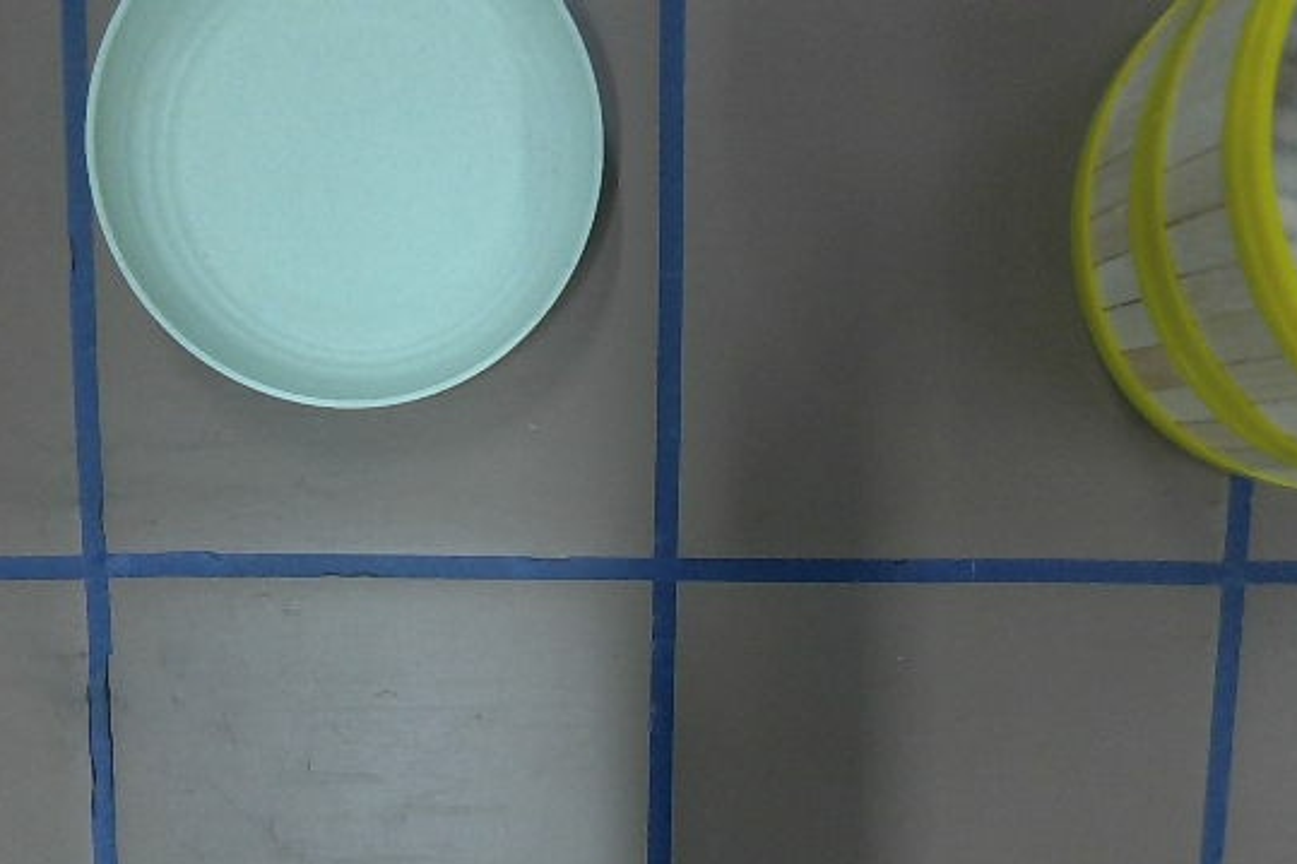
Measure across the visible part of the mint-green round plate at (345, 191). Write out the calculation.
Physical size ≈ 19.4 cm
Edges: (97, 203), (595, 203)
Apparent size = 595 − 97 = 498 px
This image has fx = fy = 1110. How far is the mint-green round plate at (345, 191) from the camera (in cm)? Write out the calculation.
Distance from the camera = focal length × physical size ÷ apparent size = 1110 × 19.4 ÷ 498 = 43.2 cm
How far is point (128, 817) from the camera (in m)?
0.483
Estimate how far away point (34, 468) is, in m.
0.467
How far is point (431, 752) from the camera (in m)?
0.480
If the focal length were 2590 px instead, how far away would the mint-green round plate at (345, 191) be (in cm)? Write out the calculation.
Distance from the camera = focal length × physical size ÷ apparent size = 2590 × 19.4 ÷ 498 = 100.9 cm
